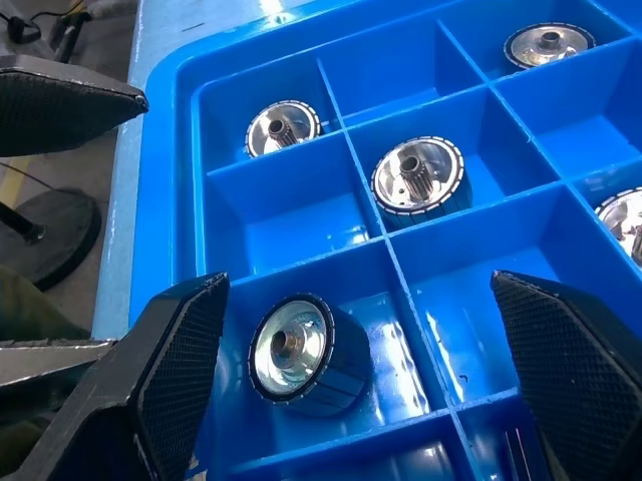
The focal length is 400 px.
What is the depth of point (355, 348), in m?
0.122
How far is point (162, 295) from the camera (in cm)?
8.1
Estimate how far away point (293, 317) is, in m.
0.125
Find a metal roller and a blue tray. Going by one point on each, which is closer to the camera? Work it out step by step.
Metal roller: pixel (308, 361), depth ≈ 11.6 cm
Blue tray: pixel (547, 135), depth ≈ 16.5 cm
Compare the depths: 11.6 < 16.5
Answer: metal roller
